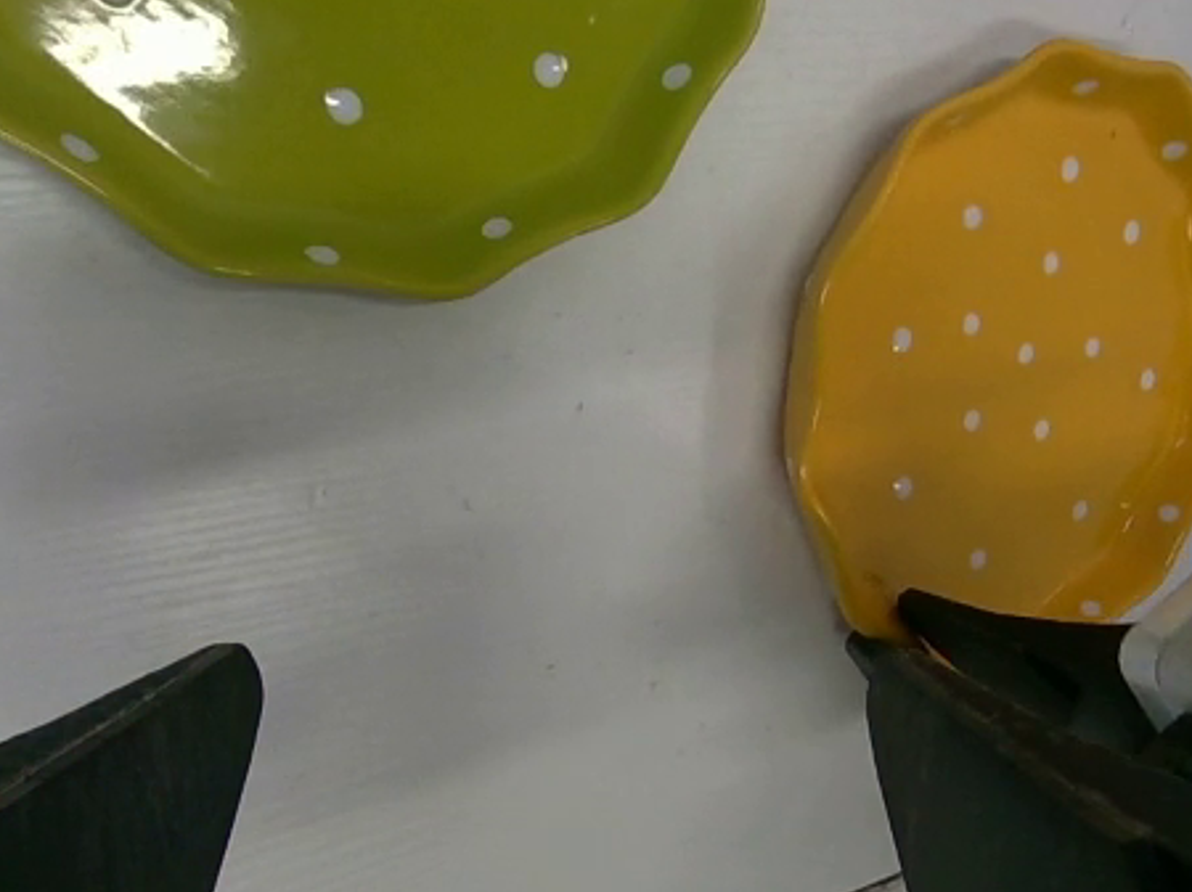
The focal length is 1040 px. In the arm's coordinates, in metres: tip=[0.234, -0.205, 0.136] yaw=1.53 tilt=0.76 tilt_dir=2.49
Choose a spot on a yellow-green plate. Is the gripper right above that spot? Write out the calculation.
Yellow-green plate: pixel (295, 56)
Going straight down, the gripper lands at: (346, 498)
Gap right in the image ≈ -0.008 m
Gap up in the image ≈ 0.096 m
Image right, in the arm's axes = (cos(yaw), sin(yaw)) = (cos(1.53), sin(1.53)) = (0.041, 0.999)
Image up, in the arm's axes = (-sin(yaw), cos(yaw)) = (-0.999, 0.041)
Move = gap right × image right + gap up × image up = -0.008 × (0.041, 0.999) + 0.096 × (-0.999, 0.041) = (-0.096, -0.004) m
Target = tip + move = (0.234, -0.205) + (-0.096, -0.004) = (0.138, -0.209) m
Length of the move = √((-0.096)² + (-0.004)²) = 0.096 m
Lined up (within 0.02 m)? 0.096 ≥ 0.02, so no
